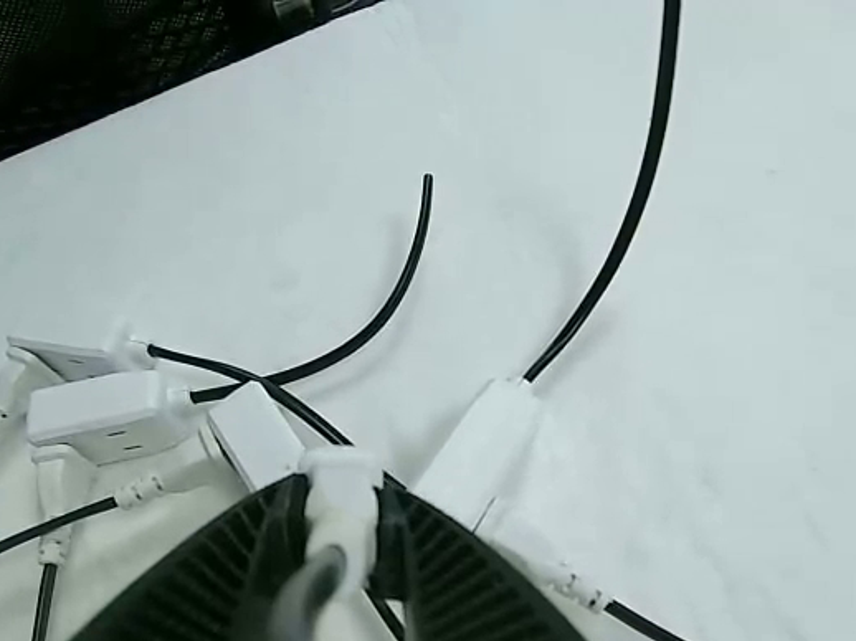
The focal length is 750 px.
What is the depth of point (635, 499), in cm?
21.5
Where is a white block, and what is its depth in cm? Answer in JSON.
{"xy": [253, 432], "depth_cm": 22.2}
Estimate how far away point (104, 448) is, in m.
0.253
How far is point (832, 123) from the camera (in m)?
0.259
